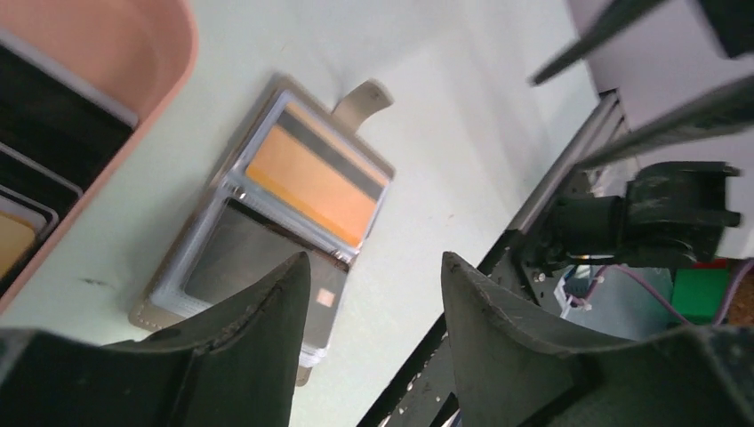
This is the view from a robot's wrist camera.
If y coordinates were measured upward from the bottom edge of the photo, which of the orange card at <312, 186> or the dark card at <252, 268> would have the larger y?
The orange card
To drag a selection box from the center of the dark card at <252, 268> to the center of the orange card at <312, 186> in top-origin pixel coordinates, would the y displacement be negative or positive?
Negative
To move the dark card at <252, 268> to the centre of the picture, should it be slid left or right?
Right
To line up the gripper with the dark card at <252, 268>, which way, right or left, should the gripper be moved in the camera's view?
Left
